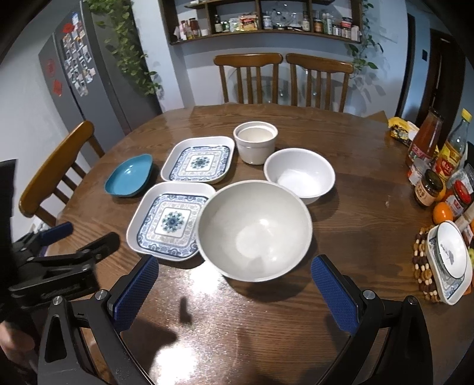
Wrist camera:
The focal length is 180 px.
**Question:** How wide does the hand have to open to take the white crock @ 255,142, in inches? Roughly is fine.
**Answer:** around 3 in

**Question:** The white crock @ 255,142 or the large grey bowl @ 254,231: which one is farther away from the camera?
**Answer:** the white crock

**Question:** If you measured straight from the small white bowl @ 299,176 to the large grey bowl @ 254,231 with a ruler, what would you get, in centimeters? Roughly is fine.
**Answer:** around 14 cm

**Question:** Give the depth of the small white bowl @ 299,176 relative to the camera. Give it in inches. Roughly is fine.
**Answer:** around 12 in

